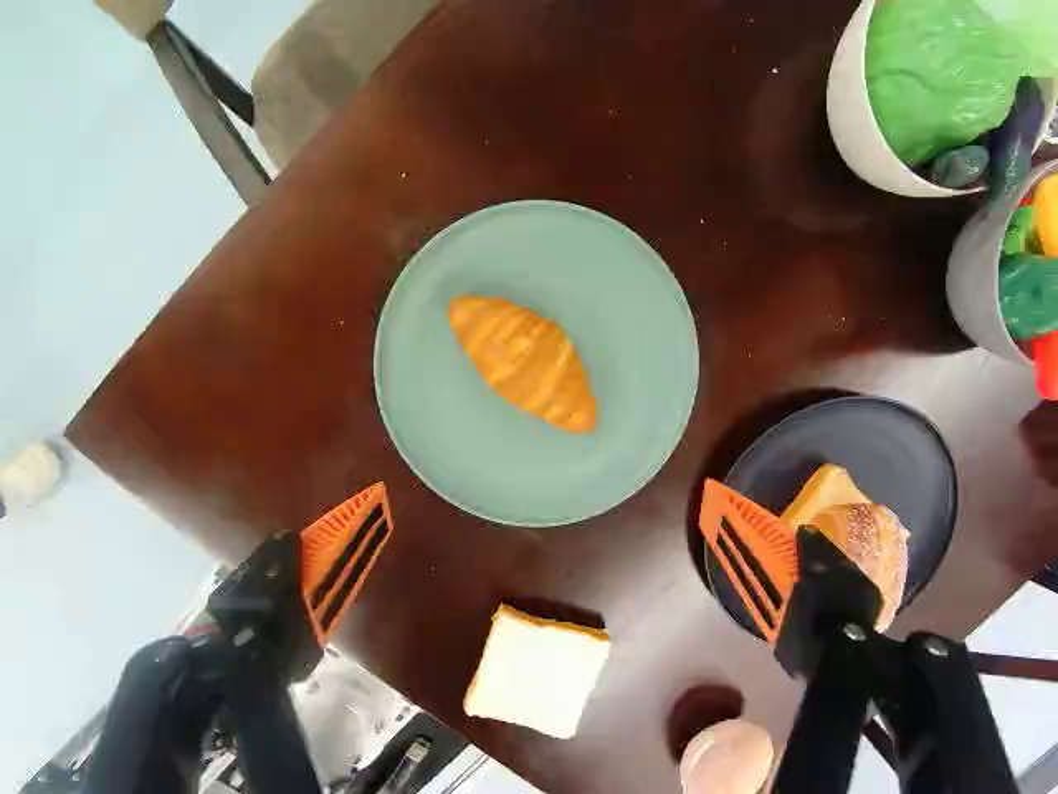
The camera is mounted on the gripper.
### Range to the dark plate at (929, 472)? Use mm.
It's about 372 mm away.

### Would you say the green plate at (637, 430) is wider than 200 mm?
Yes

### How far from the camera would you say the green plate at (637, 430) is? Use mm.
About 341 mm.

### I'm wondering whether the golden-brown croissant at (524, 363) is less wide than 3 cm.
No

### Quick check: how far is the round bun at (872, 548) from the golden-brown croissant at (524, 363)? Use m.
0.310 m

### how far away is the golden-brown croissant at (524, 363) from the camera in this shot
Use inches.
11.2 in or so.

